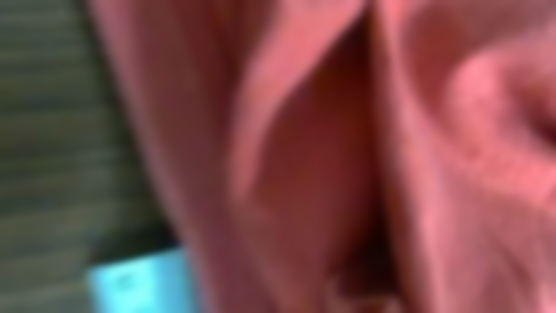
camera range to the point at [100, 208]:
12.9 centimeters
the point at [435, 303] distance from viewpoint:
12.1 centimeters
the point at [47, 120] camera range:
12.5 centimeters
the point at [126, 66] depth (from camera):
12.7 centimeters
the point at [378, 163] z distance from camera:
13.4 centimeters
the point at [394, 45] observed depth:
13.0 centimeters
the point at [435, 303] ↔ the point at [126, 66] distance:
7.3 centimeters
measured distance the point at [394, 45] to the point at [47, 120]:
6.7 centimeters
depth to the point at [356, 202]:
13.5 centimeters
